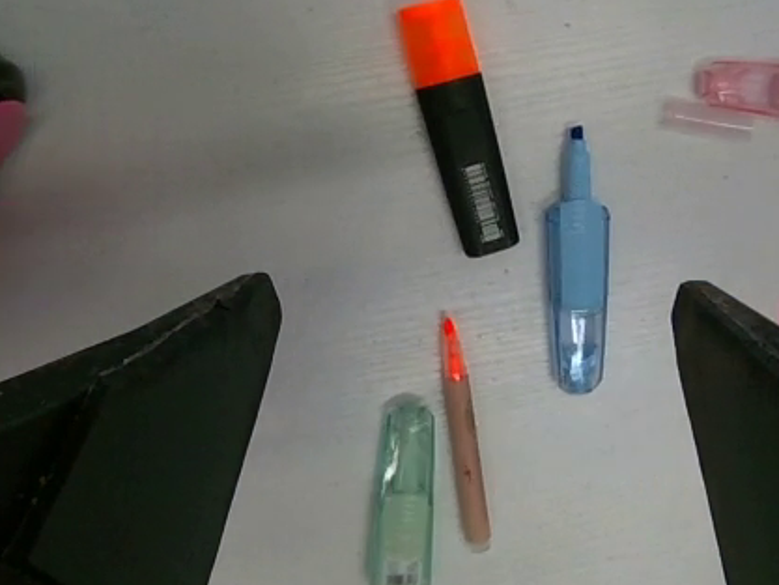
depth reading for the orange-capped highlighter - 0.295 m.
forward gap from fingertips along the gripper's pointing direction to the thin orange pen at x=462, y=430 - 0.046 m.
gripper advance to level with the blue pen at x=576, y=262 - 0.100 m.
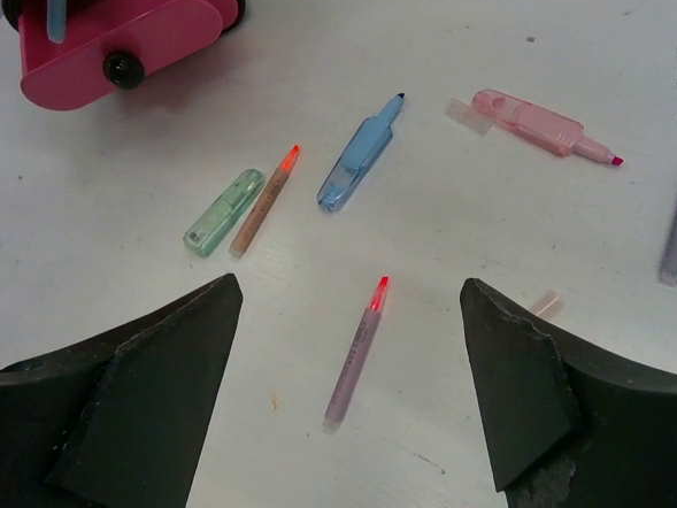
depth reading for the orange pen at x=264, y=200 - 0.368 m.
forward gap from fingertips along the gripper's pointing direction to the pink highlighter at x=535, y=123 - 0.189 m.
gripper advance to level with the blue highlighter at x=356, y=161 - 0.188 m.
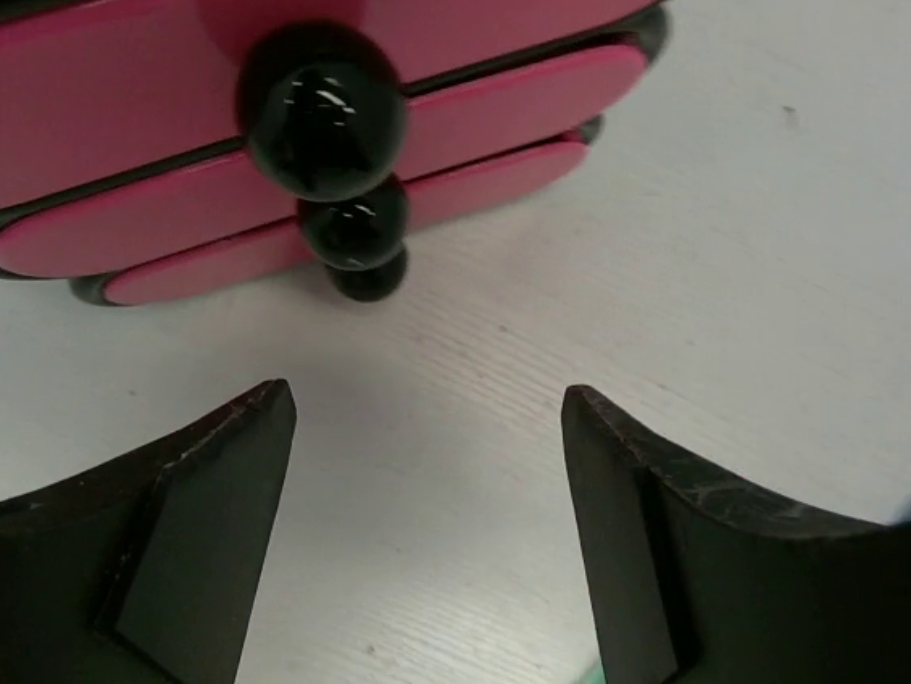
depth reading for the drawers at x=426, y=97 - 0.150 m.
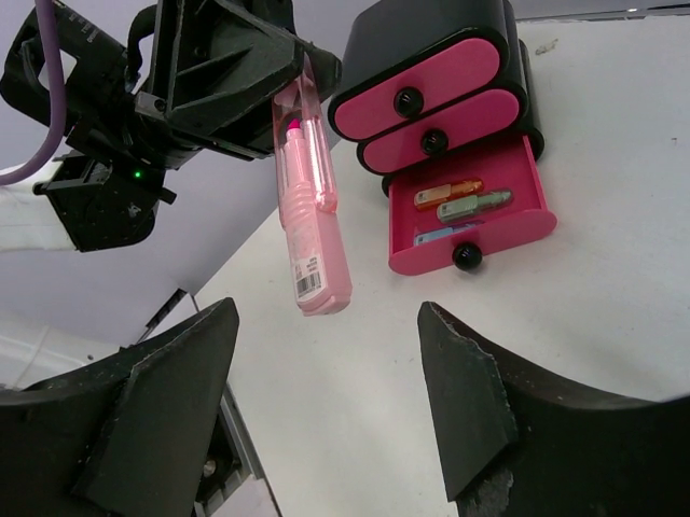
depth reading for the black drawer box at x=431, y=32 - 0.396 m.
